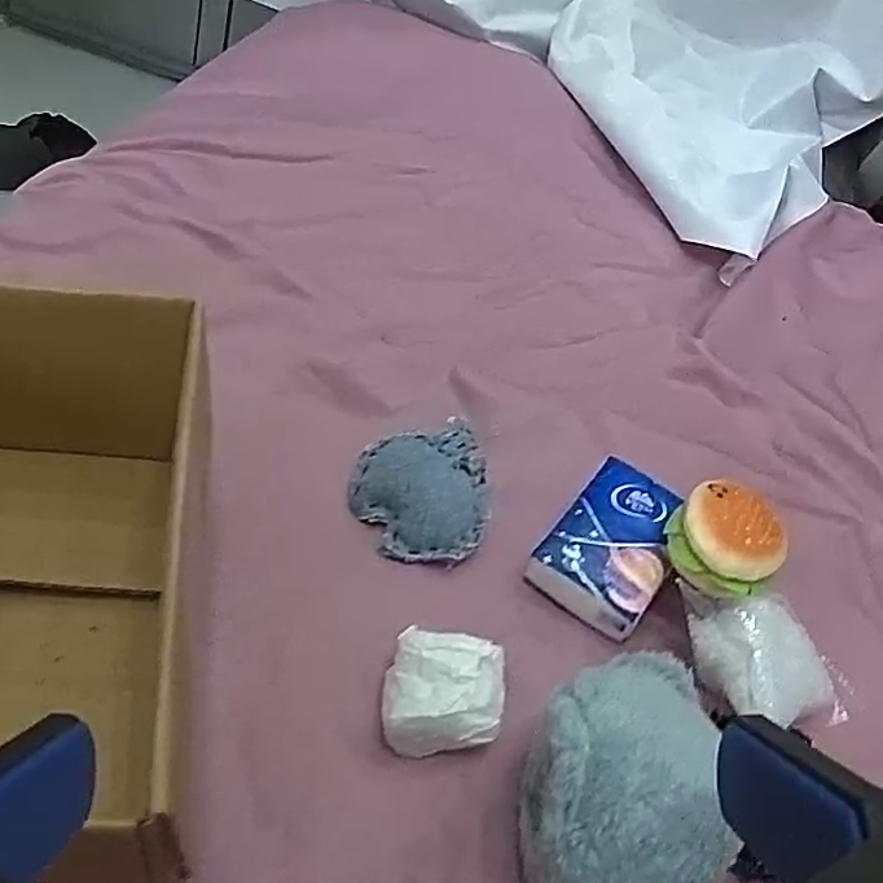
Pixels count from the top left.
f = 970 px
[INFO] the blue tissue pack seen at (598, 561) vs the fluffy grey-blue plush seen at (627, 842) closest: the fluffy grey-blue plush
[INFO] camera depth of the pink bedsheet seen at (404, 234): 54 cm
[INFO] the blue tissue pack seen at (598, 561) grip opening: 5 cm
